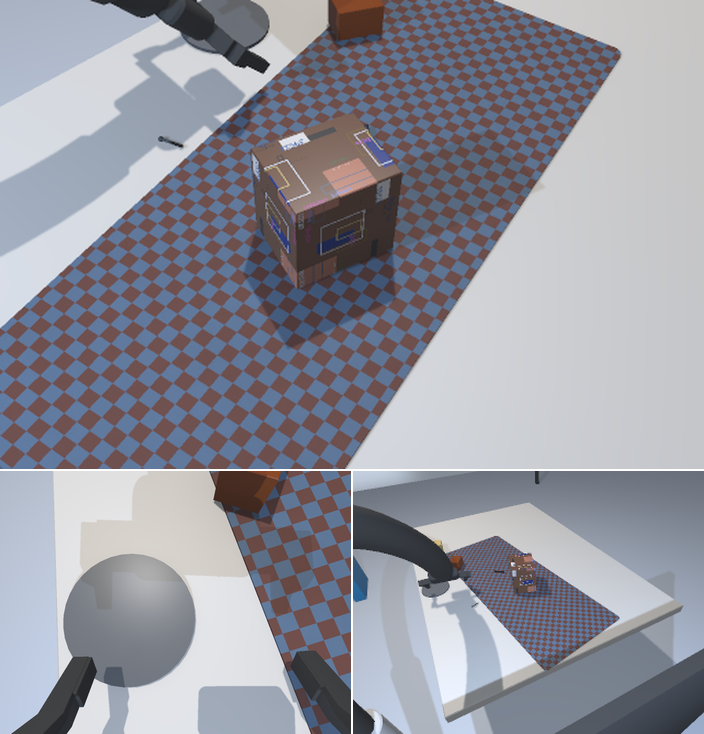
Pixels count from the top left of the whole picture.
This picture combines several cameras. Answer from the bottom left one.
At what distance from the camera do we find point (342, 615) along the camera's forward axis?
136 millimetres

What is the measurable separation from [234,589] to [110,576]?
3.59 inches

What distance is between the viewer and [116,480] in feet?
0.53

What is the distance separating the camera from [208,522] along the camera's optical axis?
153 mm

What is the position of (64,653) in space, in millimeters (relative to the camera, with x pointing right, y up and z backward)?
(-79, -37, -144)

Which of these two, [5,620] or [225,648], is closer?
[225,648]

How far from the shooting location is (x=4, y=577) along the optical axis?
80.5 centimetres

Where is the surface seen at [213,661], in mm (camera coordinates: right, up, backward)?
(26, -41, -138)

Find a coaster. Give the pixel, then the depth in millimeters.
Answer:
[130, 619], 141 millimeters

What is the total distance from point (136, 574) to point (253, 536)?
91 millimetres

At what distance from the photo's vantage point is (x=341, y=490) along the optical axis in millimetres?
150

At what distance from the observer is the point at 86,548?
0.15 metres

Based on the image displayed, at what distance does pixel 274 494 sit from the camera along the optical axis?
152 mm

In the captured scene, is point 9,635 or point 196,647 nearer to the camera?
point 196,647

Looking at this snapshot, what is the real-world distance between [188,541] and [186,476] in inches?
2.18

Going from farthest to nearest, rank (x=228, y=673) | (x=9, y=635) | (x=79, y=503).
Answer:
(x=9, y=635) → (x=79, y=503) → (x=228, y=673)

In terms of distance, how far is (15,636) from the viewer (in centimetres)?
76.7

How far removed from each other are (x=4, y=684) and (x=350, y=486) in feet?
3.42
